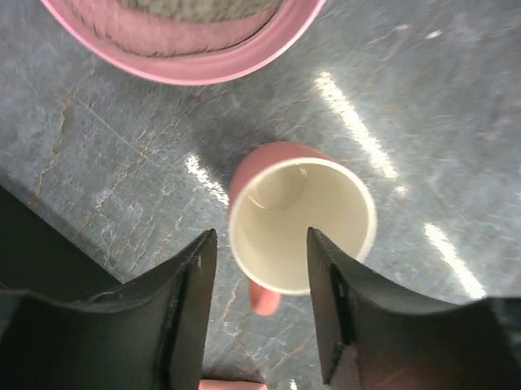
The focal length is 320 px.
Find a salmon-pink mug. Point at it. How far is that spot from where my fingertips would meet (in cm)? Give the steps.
Where the fingertips would meet: at (261, 236), depth ≈ 14.9 cm
Salmon-pink mug: at (290, 188), depth ≈ 27.4 cm
Ahead = object depth - fingertip depth = 27.4 - 14.9 = 12.5 cm
Right of the fingertips ≈ 2.3 cm
Down from the fingertips ≈ -2.5 cm
Distance = sqrt(ahead^2 + right^2 + down^2) = sqrt(12.5^2 + 2.3^2 + (-2.5)^2) = 13.0 cm
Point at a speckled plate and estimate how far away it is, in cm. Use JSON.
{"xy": [234, 62], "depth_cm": 21.5}
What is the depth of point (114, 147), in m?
0.247
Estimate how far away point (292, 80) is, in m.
0.247
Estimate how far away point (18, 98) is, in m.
0.227
